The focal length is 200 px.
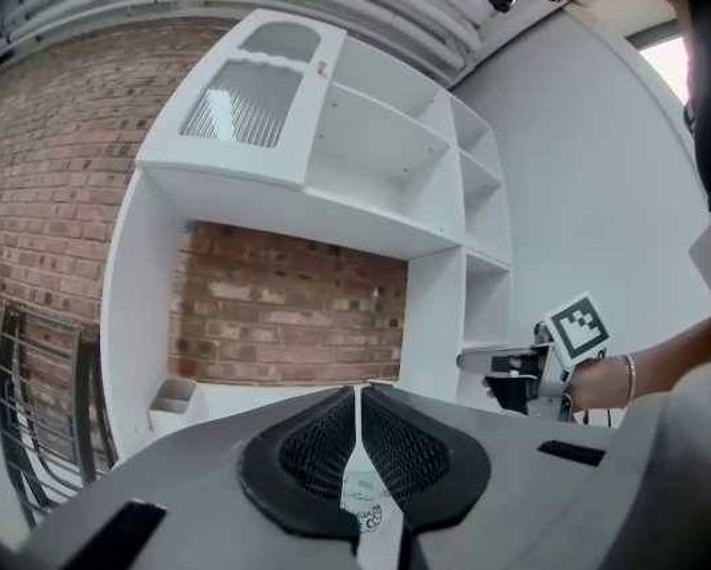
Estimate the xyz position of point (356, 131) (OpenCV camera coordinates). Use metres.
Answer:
(0.004, -0.448, 0.507)

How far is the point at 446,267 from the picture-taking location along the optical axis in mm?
525

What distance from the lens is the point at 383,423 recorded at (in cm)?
8.4

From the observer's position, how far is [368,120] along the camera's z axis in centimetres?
46.5

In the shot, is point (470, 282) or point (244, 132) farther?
point (470, 282)

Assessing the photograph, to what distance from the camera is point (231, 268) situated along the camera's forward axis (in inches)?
20.83

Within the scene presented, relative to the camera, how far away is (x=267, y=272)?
572mm

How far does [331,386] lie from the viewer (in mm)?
630

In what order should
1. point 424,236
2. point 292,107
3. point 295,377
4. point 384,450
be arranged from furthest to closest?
point 295,377
point 424,236
point 292,107
point 384,450

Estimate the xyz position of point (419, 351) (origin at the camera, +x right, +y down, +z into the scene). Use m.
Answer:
(0.192, 0.200, 0.572)

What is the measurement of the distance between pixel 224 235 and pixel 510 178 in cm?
120.3

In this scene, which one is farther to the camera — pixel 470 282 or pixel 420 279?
pixel 470 282

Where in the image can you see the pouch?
(362, 497)

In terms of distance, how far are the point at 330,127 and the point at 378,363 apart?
79.3cm

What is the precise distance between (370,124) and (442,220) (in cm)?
34.0

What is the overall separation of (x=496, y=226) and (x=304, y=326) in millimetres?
765

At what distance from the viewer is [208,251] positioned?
0.50m

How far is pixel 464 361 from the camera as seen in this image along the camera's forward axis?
0.800 feet
